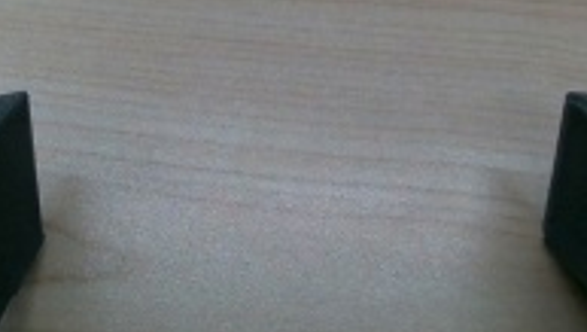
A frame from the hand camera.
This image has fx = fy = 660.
[INFO] the point at [281, 132] camera distance: 111 millimetres
[INFO] the point at [229, 236] z distance from camera: 103 millimetres
[INFO] viewer distance to the point at [162, 38]: 116 millimetres
